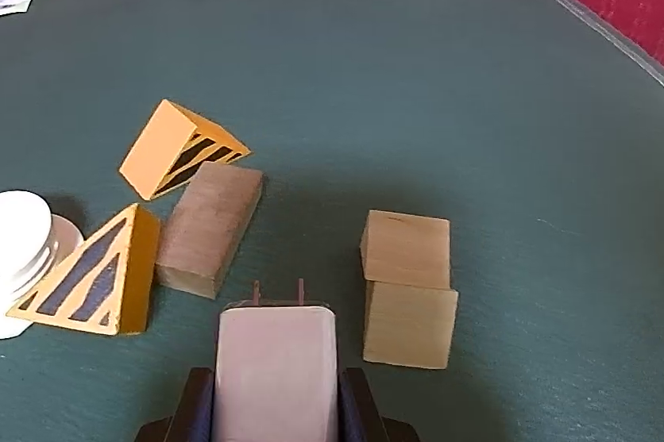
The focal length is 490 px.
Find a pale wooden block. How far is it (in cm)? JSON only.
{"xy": [403, 249], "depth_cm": 16.5}
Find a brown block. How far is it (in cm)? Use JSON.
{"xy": [205, 228], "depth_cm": 18.2}
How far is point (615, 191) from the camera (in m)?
0.23
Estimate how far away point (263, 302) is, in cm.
17.6
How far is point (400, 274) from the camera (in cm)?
16.1
